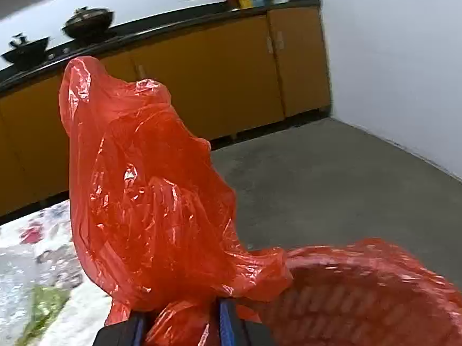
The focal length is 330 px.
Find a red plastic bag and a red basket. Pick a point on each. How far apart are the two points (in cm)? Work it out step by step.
Red plastic bag: pixel (153, 212), depth: about 10.6 cm
Red basket: pixel (361, 307), depth: about 31.8 cm
Gap across the image: about 23.1 cm
Depth gap = 31.8 - 10.6 = 21.2 cm
Distance = sqrt(gap across the image^2 + depth gap^2) = sqrt(23.1^2 + 21.2^2) = 31.4 cm
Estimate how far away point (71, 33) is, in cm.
156.6
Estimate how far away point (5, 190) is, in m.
1.67
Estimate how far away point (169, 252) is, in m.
0.10
